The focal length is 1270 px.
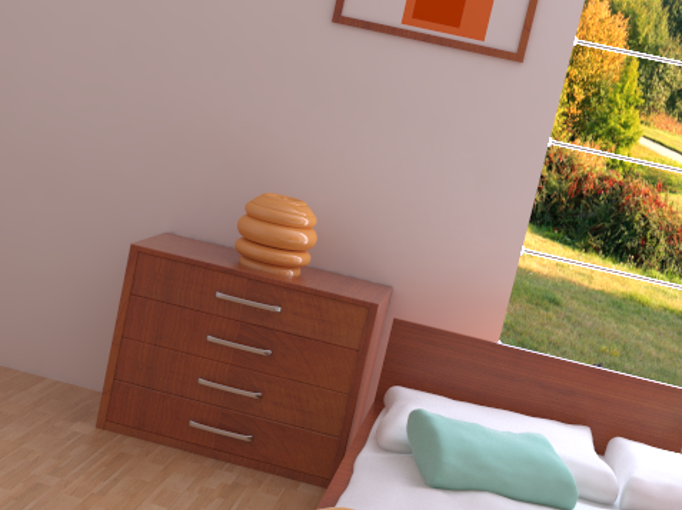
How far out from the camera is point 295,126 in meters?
4.32

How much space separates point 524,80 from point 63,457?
190cm

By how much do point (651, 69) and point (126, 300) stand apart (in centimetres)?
320

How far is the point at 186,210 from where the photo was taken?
4.40 metres

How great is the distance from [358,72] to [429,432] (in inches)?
56.7

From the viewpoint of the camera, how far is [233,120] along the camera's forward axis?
4.34 m

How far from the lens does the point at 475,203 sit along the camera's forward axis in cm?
425

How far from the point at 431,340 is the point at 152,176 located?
1142 millimetres

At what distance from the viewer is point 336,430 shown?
157 inches

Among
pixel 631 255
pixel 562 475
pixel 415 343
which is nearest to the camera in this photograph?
pixel 562 475

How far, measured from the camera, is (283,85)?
431 centimetres

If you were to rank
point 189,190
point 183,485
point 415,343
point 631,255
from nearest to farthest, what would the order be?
point 183,485
point 415,343
point 189,190
point 631,255

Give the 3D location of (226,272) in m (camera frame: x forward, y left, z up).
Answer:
(3.98, 0.36, -0.05)

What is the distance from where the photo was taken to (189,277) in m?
4.00

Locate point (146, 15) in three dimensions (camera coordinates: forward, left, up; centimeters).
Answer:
(435, 66, 82)

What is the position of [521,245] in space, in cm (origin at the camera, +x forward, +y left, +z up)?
(425, -60, 3)

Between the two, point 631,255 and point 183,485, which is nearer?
point 183,485

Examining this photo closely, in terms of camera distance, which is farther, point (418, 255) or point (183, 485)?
point (418, 255)

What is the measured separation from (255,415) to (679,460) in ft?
4.28

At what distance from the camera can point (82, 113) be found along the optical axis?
14.5 feet

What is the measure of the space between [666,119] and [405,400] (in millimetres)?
2964

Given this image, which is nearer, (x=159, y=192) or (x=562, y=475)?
(x=562, y=475)

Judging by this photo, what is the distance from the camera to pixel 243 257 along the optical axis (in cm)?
410
